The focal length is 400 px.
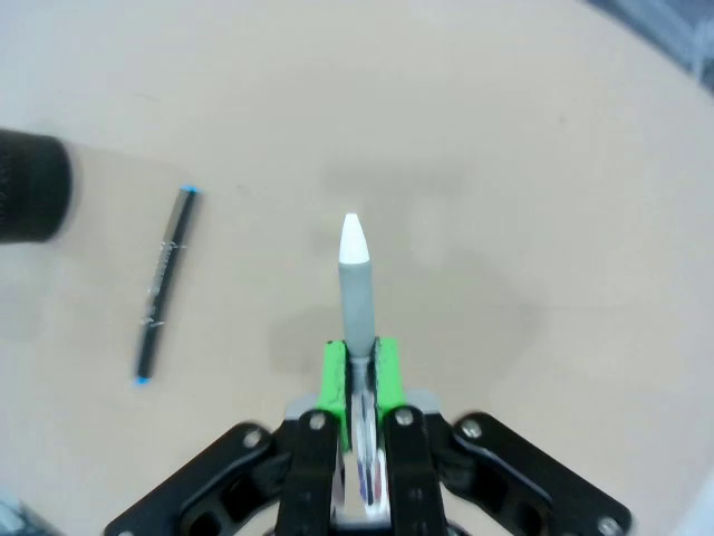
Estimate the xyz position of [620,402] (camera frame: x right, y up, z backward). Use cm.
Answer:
(18.9, -8.9, -23.9)

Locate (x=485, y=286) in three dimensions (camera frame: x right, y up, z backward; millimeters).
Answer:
(75, -5, -230)

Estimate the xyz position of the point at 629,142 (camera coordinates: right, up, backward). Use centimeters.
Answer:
(17.9, 8.9, -21.4)

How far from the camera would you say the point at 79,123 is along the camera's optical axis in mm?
219

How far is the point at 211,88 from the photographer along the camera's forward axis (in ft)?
0.71

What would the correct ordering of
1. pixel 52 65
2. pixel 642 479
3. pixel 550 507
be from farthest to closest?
pixel 642 479 → pixel 52 65 → pixel 550 507

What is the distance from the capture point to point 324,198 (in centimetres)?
22.5

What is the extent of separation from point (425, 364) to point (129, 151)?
0.753 ft

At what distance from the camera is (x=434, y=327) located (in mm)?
234

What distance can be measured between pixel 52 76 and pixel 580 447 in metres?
0.48

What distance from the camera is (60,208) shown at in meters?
0.22

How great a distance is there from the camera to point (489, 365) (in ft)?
0.78

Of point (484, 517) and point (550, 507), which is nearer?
point (550, 507)

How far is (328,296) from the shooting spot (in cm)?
23.2

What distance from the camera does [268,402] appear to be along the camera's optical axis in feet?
0.80

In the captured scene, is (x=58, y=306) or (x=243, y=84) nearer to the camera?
(x=243, y=84)

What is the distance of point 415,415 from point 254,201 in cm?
16.4

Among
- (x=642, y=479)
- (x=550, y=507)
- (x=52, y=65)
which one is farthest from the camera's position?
(x=642, y=479)

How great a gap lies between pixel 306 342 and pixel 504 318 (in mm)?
120

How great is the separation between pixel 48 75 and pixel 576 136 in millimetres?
376

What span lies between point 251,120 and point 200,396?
176 mm

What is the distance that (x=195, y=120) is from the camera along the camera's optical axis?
219 millimetres

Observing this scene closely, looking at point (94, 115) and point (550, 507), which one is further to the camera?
point (94, 115)
